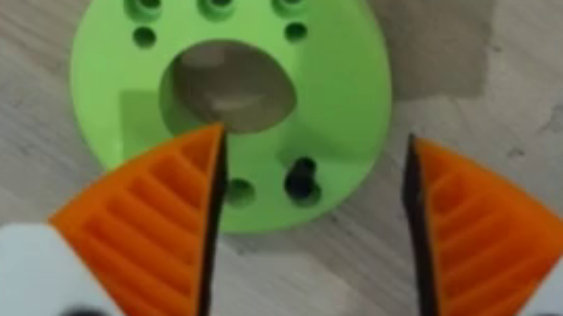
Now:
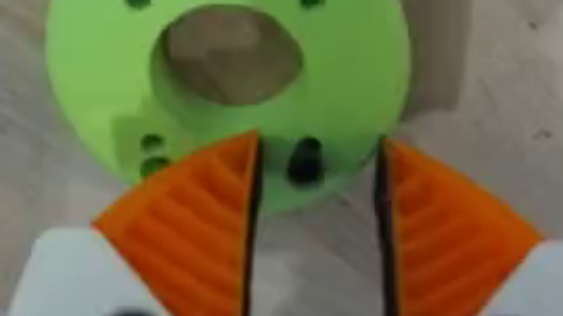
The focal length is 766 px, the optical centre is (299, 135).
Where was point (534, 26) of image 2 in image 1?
[499, 50]
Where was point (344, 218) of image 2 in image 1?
[335, 235]
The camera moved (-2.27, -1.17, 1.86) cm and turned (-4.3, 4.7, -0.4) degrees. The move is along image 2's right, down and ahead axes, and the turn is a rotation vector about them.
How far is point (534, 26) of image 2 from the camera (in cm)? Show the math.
In image 1: (499, 50)
Lens distortion: small
Corrected for the turn = (499, 50) rotated by (4.3, -4.7, 0.4) degrees = (436, -6)
Parallax in x = 436 − 534 = -98 px
Pixels from centre = 436 − 299 = 137 px
Depth = (focal length × move right − pixels from centre × move ahead) ÷ parallax = (766 × (-2.27) − 137 × 1.86) ÷ (-98) = (-1738.82 − 254.82) ÷ (-98) = -1993.64 ÷ (-98) = 20.3 cm
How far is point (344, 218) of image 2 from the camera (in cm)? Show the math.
In image 1: (335, 235)
Lens distortion: small
Corrected for the turn = (335, 235) rotated by (4.3, -4.7, 0.4) degrees = (272, 177)
Parallax in x = 272 − 344 = -72 px
Pixels from centre = 272 − 299 = -27 px
Depth = (focal length × move right − pixels from centre × move ahead) ÷ parallax = (766 × (-2.27) − (-27) × 1.86) ÷ (-72) = (-1738.82 − (-50.22)) ÷ (-72) = -1688.6 ÷ (-72) = 23.5 cm
